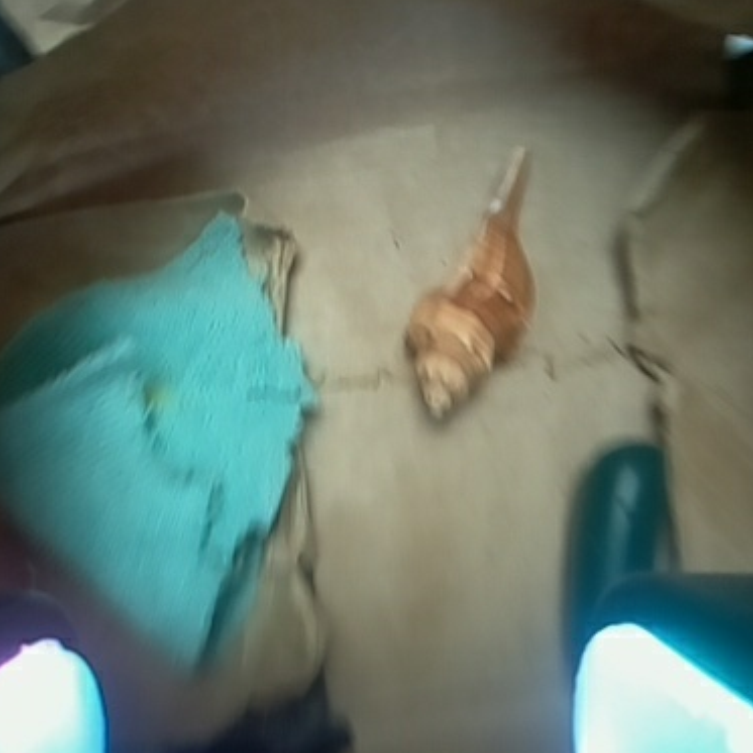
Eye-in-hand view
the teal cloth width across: 80 millimeters
